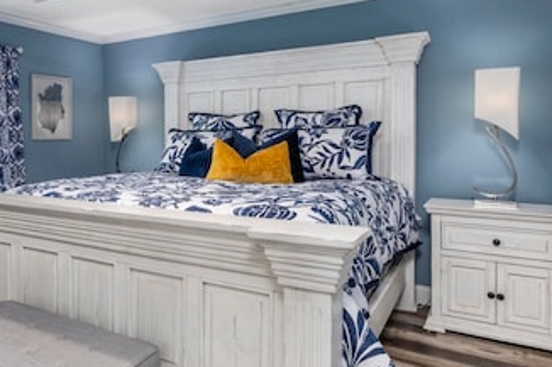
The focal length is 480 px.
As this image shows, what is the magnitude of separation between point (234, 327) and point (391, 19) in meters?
2.82

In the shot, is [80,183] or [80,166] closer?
[80,183]

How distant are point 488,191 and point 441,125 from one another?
0.53 meters

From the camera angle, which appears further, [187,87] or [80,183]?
[187,87]

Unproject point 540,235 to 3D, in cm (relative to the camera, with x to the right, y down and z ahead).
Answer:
(139, 27, 303)

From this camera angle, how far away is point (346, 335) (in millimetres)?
1740

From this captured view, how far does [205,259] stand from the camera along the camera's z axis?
5.61 feet

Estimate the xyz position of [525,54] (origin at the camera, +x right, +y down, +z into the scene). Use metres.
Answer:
(1.54, -0.83, 3.43)

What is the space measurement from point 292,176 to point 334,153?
0.46 meters

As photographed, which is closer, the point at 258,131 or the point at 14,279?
the point at 14,279

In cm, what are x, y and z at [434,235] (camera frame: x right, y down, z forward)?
(92, 31, 323)

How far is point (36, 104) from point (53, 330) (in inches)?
118

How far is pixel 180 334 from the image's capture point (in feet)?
5.93

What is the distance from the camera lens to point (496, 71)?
128 inches

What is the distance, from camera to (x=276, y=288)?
163 centimetres

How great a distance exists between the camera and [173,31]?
4.55m

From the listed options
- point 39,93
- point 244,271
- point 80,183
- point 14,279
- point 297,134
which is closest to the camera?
point 244,271

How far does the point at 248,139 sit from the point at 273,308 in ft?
6.25

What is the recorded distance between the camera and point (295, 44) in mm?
4064

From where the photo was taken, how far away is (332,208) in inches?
84.0

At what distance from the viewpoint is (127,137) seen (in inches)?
191

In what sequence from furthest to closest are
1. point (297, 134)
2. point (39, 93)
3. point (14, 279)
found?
1. point (39, 93)
2. point (297, 134)
3. point (14, 279)

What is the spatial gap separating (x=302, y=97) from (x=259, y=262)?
8.21 ft
